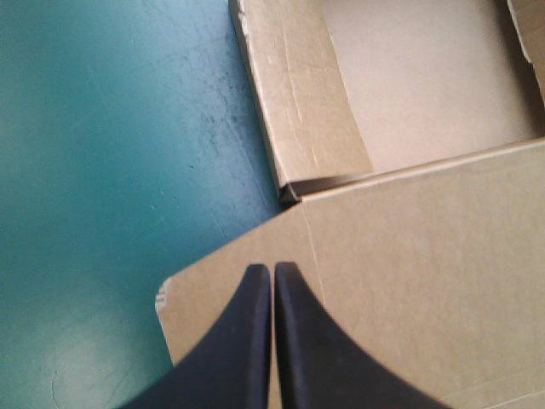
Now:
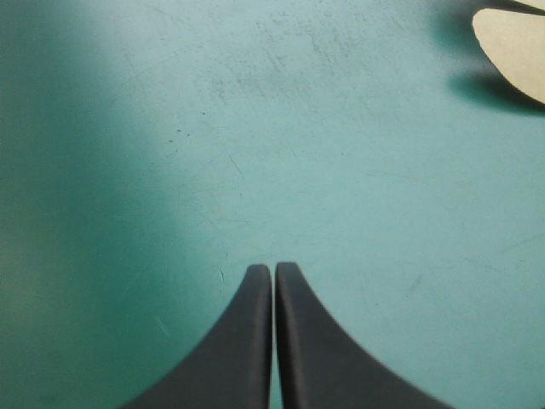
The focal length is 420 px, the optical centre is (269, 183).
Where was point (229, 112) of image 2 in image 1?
[221, 166]
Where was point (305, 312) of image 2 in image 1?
on the gripper
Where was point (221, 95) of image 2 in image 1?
[212, 139]
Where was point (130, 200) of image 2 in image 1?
[112, 285]
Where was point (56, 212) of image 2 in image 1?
[31, 297]
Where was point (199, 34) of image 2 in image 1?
[183, 35]
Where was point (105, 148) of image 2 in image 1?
[76, 212]
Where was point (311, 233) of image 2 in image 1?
hidden
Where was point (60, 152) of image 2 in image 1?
[23, 216]
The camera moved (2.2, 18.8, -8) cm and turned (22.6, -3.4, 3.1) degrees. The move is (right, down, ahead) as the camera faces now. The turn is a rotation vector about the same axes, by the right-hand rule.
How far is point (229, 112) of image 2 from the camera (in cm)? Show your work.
Match in image 1: (221, 166)
Lens distortion: small
Corrected for the turn = (221, 166) rotated by (-22.6, 3.4, -3.1) degrees = (248, 340)
Shift in y = 340 - 112 = 228 px
Pixels from centre = 340 - 183 = 157 px
Depth = (focal length * move down - pixels from centre * move ahead) / shift = (420 * 18.8 - 157 * (-8)) / 228 = (7896 - (-1256)) / 228 = 9152 / 228 = 40.1 cm
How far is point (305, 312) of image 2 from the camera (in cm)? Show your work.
Match in image 1: it moves with the camera, so can't triangulate
Depth by eye: about 8.8 cm
